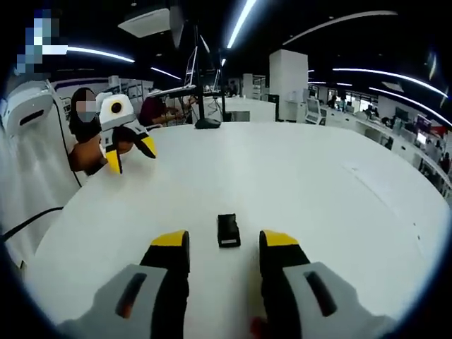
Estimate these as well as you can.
the small black buckle at <227, 230> grip opening = 2 cm
the small black buckle at <227, 230> vs the white table at <325, 183> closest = the small black buckle
